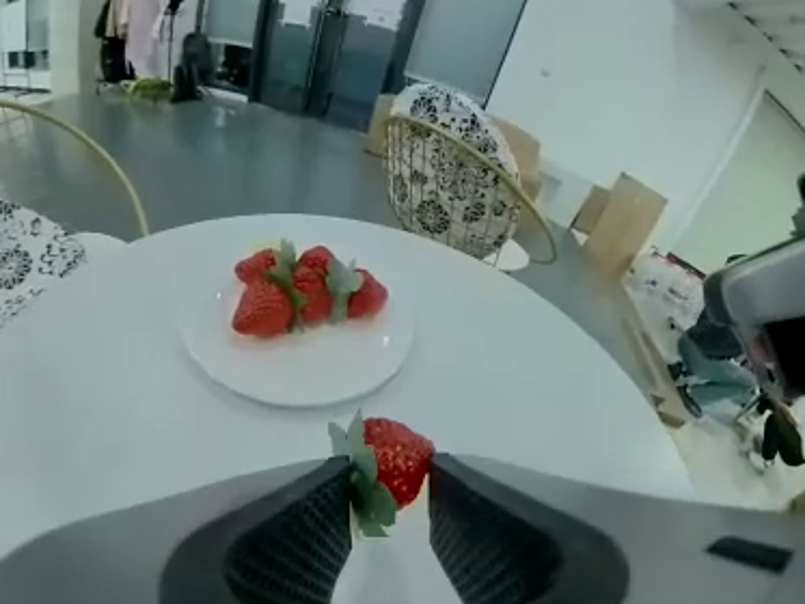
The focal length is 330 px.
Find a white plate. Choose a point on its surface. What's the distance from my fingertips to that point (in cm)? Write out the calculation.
Where the fingertips would meet: pixel (406, 450), depth ≈ 11.0 cm
White plate: pixel (296, 363), depth ≈ 17.7 cm
Ahead = object depth - fingertip depth = 17.7 - 11.0 = 6.7 cm
Right of the fingertips ≈ -5.7 cm
Down from the fingertips ≈ -1.8 cm
Straight-line distance = sqrt(ahead^2 + right^2 + down^2) = sqrt(6.7^2 + (-5.7)^2 + (-1.8)^2) = 9.0 cm
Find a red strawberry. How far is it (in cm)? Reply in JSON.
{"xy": [391, 458], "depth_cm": 10.3}
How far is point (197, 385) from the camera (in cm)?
15.3
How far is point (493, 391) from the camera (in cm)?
20.9
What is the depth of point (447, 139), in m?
0.565
